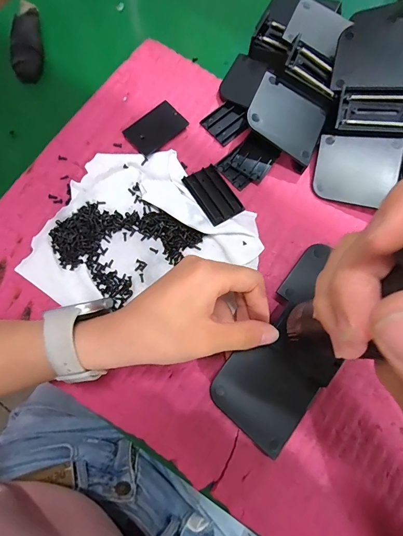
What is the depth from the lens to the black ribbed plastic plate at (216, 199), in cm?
30.1
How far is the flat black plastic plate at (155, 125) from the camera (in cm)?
31.7
